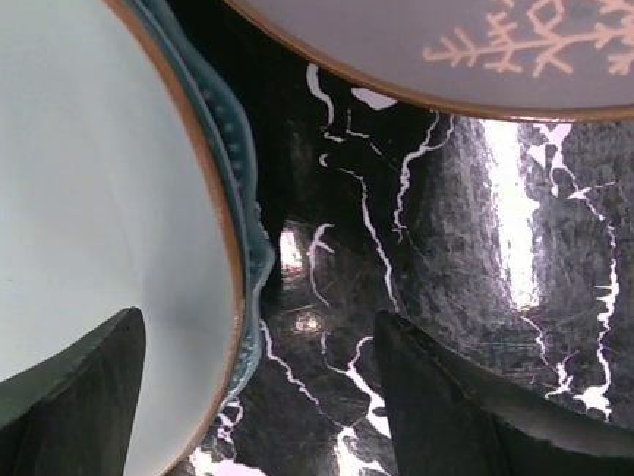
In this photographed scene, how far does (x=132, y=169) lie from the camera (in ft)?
0.439

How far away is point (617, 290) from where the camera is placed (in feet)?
0.560

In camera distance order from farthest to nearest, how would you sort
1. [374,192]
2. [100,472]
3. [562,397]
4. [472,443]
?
[562,397], [374,192], [100,472], [472,443]

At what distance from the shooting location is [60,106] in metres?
0.131

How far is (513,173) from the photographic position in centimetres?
16.0

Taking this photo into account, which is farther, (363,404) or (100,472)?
(363,404)

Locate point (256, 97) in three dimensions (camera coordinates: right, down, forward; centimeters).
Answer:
(-1.7, -3.9, 15.7)

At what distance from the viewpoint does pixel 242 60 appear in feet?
0.505

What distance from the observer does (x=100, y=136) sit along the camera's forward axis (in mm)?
132

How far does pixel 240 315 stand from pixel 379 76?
0.063 m

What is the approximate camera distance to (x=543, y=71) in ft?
0.400

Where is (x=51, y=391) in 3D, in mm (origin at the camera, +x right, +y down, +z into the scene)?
(-41, 24, 85)

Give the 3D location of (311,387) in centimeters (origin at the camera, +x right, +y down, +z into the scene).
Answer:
(-0.2, 5.1, 19.4)

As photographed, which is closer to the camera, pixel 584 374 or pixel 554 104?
pixel 554 104

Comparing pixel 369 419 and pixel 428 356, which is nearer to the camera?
pixel 428 356

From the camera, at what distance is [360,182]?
0.165 metres

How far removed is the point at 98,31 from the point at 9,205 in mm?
64

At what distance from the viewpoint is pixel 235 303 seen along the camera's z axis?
0.136m

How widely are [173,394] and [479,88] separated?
0.376 ft

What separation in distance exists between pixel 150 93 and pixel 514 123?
94 mm

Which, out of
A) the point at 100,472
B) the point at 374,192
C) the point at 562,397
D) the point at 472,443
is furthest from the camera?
the point at 562,397

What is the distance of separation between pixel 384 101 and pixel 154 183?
0.065 m

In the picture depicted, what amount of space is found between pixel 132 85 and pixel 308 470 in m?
0.154
